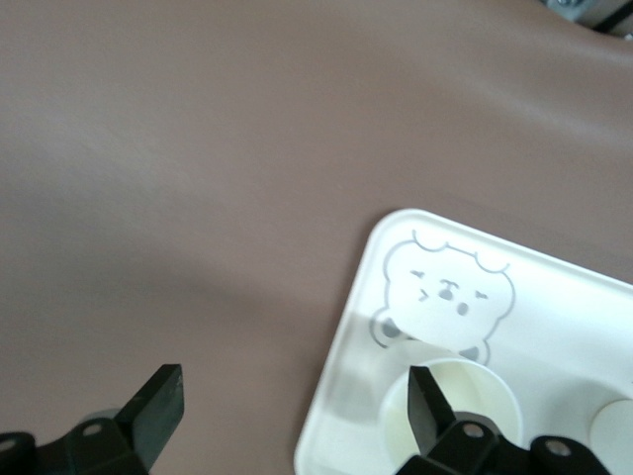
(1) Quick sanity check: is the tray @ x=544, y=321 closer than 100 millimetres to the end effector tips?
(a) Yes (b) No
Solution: b
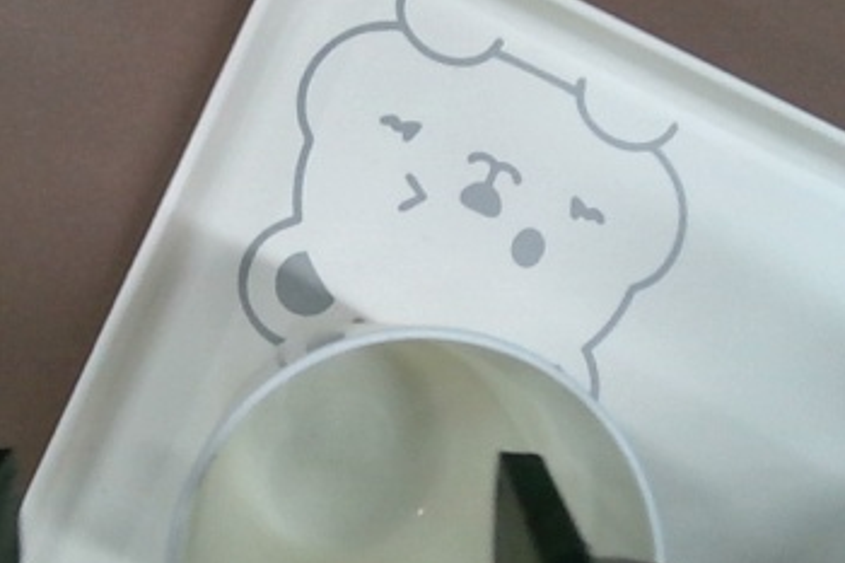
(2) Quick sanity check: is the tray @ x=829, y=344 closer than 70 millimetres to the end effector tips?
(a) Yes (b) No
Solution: b
